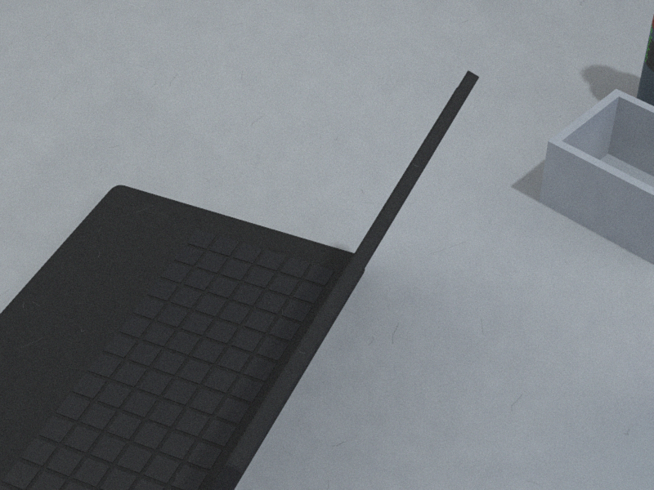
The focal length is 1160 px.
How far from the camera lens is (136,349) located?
77.3 centimetres

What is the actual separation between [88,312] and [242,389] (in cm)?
13.1

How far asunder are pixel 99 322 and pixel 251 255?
120 mm

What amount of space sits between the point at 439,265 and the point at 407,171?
0.229 meters

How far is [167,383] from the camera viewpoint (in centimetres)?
75.2

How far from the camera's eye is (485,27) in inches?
42.34

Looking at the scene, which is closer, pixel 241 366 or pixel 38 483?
pixel 38 483

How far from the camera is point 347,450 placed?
0.727 meters

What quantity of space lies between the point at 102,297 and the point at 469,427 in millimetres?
270

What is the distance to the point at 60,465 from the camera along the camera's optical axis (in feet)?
2.317

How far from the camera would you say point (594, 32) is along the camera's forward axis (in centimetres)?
106.7

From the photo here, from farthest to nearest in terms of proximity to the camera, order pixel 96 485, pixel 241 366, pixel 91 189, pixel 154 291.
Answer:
pixel 91 189, pixel 154 291, pixel 241 366, pixel 96 485

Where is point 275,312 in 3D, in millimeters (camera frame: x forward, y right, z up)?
(797, -36, -46)

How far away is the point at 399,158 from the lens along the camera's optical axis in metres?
0.937

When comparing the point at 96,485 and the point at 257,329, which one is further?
the point at 257,329

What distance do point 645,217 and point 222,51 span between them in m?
0.424

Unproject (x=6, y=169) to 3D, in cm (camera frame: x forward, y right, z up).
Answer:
(93.4, -25.8, 6.1)

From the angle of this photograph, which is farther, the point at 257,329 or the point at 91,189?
the point at 91,189

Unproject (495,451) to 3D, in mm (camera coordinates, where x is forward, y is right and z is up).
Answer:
(725, 105, -129)

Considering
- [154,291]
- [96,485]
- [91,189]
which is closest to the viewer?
[96,485]

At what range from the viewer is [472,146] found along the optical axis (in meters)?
0.947

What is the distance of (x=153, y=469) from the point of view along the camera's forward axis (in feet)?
2.306

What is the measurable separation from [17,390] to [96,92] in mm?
344
